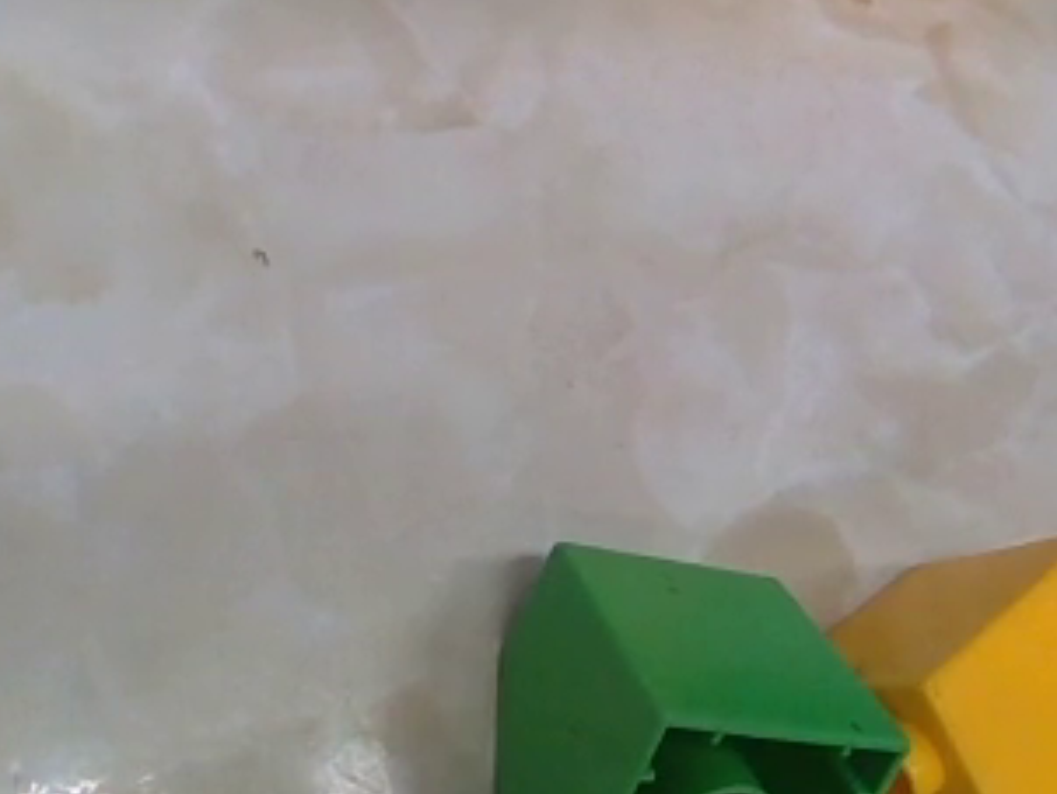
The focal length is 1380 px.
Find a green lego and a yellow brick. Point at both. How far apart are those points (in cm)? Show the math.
Green lego: at (691, 753), depth ≈ 14.0 cm
Yellow brick: at (1020, 659), depth ≈ 15.2 cm
Offset across the image ≈ 3.9 cm
Depth offset = 15.2 - 14.0 = 1.2 cm
Distance = √(offset across the image² + depth offset²) = √(3.9² + 1.2²) = 4.1 cm
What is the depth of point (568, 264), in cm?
18.3
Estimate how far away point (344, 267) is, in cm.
16.7
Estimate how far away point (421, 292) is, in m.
0.171
